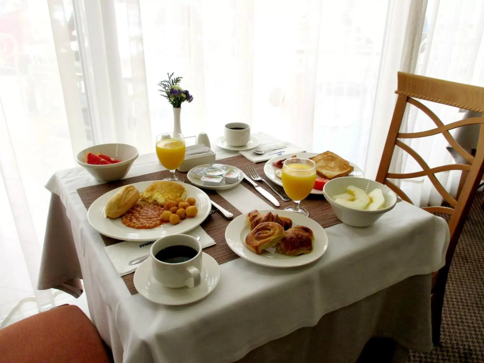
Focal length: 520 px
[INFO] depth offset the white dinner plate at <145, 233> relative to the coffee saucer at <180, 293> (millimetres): 154
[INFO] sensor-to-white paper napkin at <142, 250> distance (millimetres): 1074
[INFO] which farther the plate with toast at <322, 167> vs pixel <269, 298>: plate with toast at <322, 167>
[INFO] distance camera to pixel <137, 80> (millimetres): 1781
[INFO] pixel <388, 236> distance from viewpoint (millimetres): 1149
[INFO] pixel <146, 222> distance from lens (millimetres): 1146
